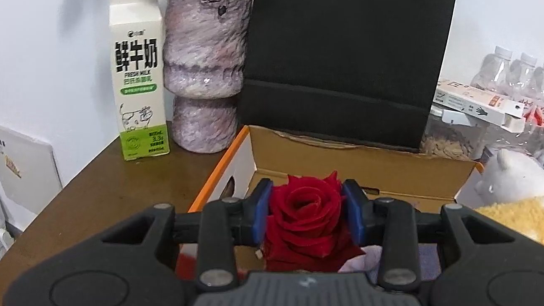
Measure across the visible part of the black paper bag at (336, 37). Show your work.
Real span ~ 25.1 cm
Edge pixels: (249, 23), (443, 56)
Span in the image = sqrt((443 - 249)**2 + (56 - 23)**2) = 197 px
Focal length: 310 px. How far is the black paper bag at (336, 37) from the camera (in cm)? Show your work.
Depth = focal length * real span / span in the image = 310 * 25.1 / 197 = 39.5 cm
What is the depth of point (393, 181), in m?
0.416
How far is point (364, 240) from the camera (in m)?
0.100
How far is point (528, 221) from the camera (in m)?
0.131
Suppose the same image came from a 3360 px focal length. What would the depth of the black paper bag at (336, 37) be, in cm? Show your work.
Depth = focal length * real span / span in the image = 3360 * 25.1 / 197 = 428.1 cm
